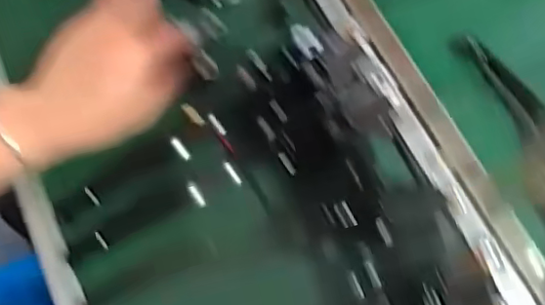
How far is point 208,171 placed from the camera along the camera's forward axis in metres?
0.426

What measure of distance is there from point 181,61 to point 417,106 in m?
0.178

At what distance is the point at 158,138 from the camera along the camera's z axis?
1.413ft

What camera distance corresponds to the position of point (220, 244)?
1.329ft

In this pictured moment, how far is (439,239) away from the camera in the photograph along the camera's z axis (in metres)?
0.386

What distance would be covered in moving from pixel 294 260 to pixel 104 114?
164mm

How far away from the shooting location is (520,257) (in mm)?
398

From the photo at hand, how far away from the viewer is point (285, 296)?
384 millimetres

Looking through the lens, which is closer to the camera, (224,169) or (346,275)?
(346,275)

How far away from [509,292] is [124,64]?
0.299 meters

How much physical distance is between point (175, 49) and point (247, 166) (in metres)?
0.098

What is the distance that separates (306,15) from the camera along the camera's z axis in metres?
0.479

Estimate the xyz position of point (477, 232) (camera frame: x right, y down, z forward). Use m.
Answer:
(0.138, 0.054, 0.399)

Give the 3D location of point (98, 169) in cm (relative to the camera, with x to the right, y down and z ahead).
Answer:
(-12.2, 1.2, 41.8)

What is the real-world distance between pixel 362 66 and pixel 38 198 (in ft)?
0.834

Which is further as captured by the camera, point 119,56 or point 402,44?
point 402,44

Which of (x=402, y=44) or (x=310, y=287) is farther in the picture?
(x=402, y=44)

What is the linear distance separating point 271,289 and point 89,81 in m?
0.186

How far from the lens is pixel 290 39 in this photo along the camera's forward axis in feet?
1.527

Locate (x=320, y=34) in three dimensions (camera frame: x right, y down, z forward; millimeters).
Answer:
(39, -94, 472)

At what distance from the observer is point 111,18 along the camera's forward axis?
1.316 ft
